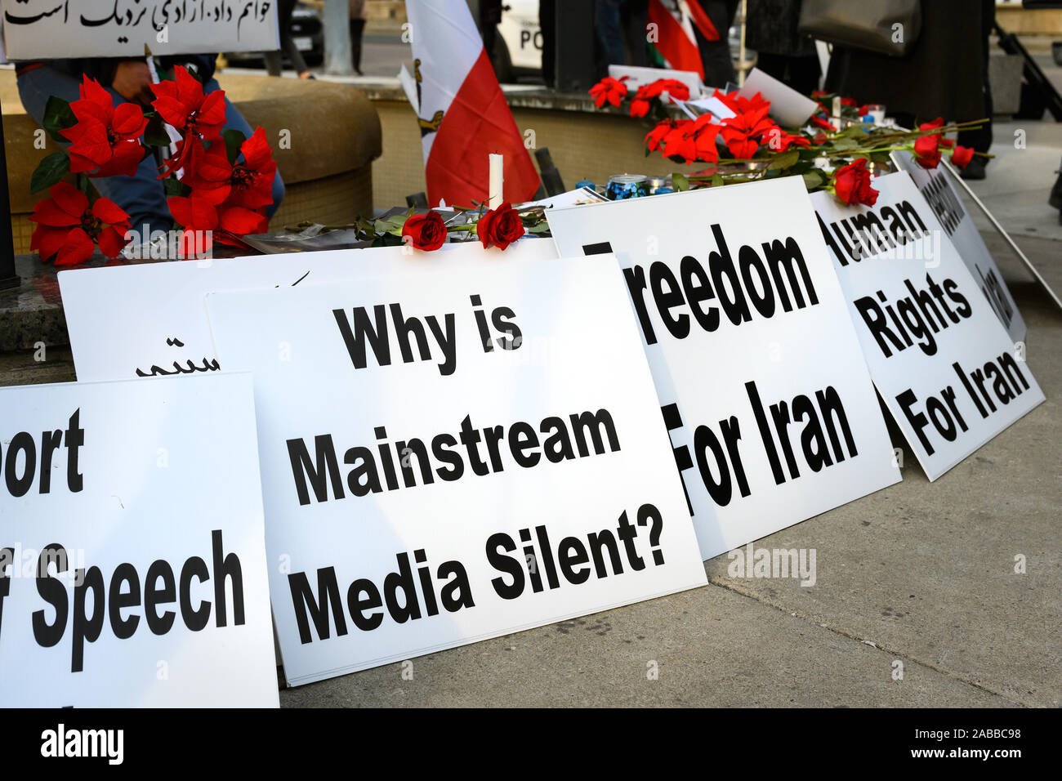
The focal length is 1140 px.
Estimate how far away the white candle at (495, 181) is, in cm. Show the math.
Edge pixels: (495, 153), (495, 210)
True size: about 15.3 cm
Size in the image = 210 - 153 = 57 px
Distance = focal length * true size / size in the image = 1140 * 15.3 / 57 = 306.0 cm
